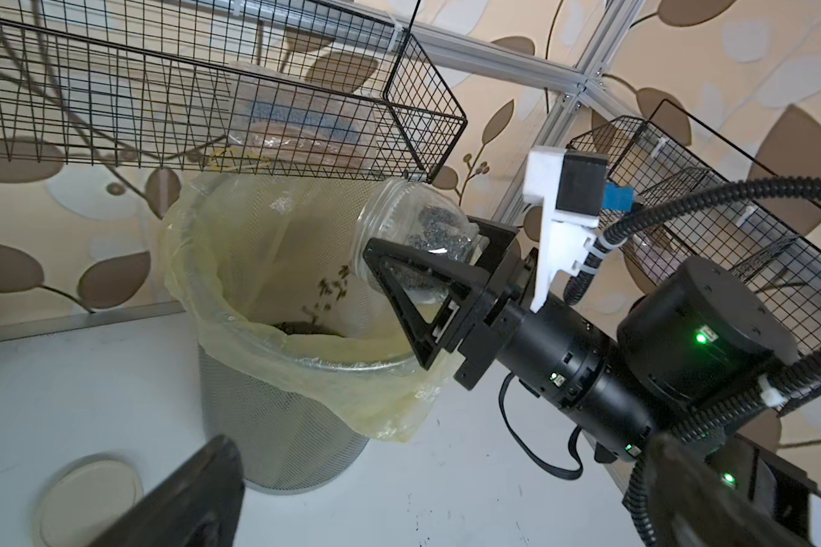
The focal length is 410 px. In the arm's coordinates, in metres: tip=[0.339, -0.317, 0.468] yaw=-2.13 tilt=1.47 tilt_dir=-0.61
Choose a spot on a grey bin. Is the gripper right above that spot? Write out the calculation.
Grey bin: at (264, 420)
Spot straight below the gripper: below the image
Error right in the image ≈ -0.049 m
Error up in the image ≈ 0.170 m
Image right, in the arm's axes = (cos(yaw), sin(yaw)) = (cos(-2.13), sin(-2.13)) = (-0.531, -0.848)
Image up, in the arm's axes = (-sin(yaw), cos(yaw)) = (0.848, -0.531)
Move = error right · image right + error up · image up = -0.049 · (-0.531, -0.848) + 0.170 · (0.848, -0.531) = (0.170, -0.049) m
Goal = tip + move = (0.339, -0.317) + (0.170, -0.049) = (0.509, -0.366) m
Distance to move = √(0.170² + (-0.049)²) = 0.177 m
Lined up (within 0.02 m)? 0.177 ≥ 0.02, so no
